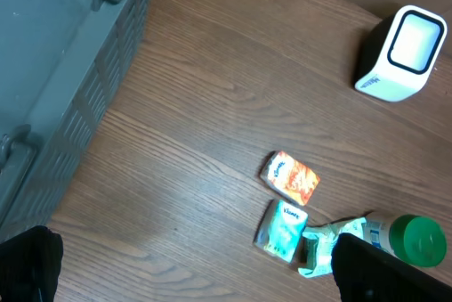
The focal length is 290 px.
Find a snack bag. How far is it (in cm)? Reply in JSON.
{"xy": [289, 177], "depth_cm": 42.2}
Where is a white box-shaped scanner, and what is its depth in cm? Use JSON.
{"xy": [406, 38], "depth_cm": 43.5}
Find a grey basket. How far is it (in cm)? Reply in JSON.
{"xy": [22, 44], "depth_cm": 39.4}
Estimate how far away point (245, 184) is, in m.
0.44
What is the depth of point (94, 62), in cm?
22.3
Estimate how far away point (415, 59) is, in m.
0.44
